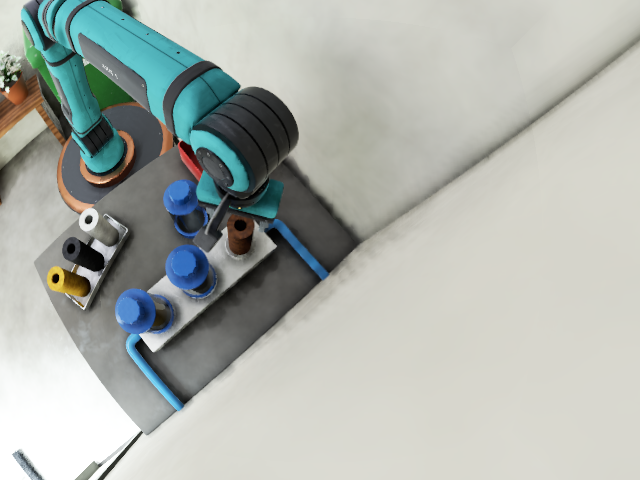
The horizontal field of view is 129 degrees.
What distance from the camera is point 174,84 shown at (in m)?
0.205

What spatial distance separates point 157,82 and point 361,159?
1.340 feet

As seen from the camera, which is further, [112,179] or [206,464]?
[112,179]

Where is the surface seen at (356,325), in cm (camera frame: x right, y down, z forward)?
(2.7, 6.4, 20.4)

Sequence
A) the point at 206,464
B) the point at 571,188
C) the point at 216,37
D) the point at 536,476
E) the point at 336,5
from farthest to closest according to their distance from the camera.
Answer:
the point at 216,37, the point at 336,5, the point at 206,464, the point at 571,188, the point at 536,476

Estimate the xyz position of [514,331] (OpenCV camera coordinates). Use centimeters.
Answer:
(6.1, 2.9, 7.1)

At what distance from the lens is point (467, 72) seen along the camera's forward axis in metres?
0.280

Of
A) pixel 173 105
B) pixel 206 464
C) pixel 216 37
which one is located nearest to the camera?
pixel 206 464

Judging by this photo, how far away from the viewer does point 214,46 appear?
618 mm

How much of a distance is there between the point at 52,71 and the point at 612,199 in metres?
0.843

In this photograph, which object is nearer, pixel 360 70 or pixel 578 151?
pixel 578 151

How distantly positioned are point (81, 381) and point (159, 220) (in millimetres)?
1205

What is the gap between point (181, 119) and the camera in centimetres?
22.2

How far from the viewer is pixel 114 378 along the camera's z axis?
0.477 m

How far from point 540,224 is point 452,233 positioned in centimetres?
10.2

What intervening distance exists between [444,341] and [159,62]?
1.019 feet

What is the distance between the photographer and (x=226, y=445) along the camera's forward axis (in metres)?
0.157

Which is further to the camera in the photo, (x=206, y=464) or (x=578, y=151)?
(x=206, y=464)

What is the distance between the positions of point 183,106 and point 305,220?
1.710 ft

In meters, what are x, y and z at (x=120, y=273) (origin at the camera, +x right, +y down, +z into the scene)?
(-0.471, 0.079, 0.551)

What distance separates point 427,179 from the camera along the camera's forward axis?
0.451 meters

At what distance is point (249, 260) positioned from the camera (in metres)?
0.613

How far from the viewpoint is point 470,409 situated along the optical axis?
60 mm
